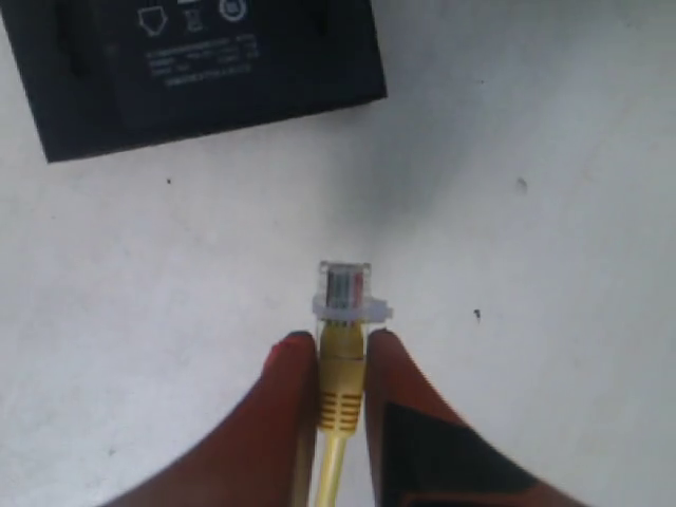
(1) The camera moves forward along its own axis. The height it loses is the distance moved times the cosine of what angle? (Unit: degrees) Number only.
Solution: 14
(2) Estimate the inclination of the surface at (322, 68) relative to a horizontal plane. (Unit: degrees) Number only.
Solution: 0
